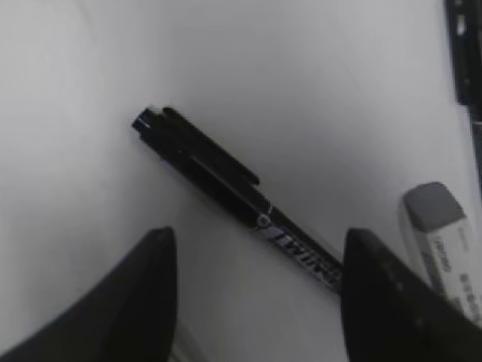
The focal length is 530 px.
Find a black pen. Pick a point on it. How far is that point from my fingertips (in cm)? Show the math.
Where the fingertips would meet: at (257, 265), depth ≈ 12.0 cm
Black pen: at (176, 139), depth ≈ 16.7 cm
Ahead = object depth − fingertip depth = 16.7 − 12.0 = 4.7 cm
Right of the fingertips ≈ -2.5 cm
Down from the fingertips ≈ -2.7 cm
Distance = √(ahead² + right² + down²) = √(4.7² + (-2.5)² + (-2.7)²) = 6.0 cm
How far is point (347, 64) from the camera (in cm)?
18.1
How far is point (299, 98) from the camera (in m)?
0.18
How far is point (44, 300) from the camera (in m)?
0.17
